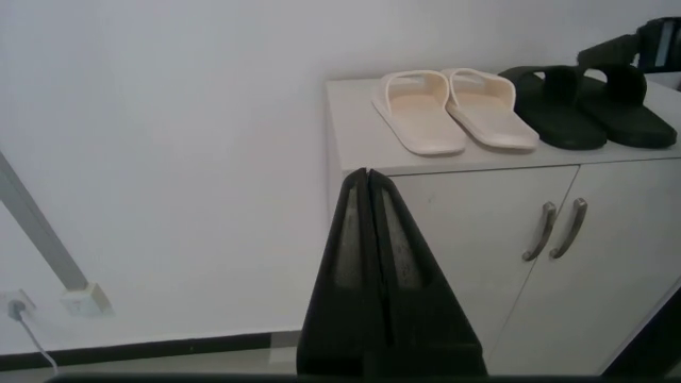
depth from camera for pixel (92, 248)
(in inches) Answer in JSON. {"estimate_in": 23.9}
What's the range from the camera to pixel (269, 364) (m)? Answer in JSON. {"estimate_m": 0.791}
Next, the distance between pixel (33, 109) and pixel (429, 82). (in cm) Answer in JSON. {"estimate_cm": 52.4}
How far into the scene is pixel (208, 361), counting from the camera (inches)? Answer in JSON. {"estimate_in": 31.1}
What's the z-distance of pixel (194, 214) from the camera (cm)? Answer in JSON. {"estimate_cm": 59.1}
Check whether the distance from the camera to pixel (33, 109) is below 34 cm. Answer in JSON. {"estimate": false}
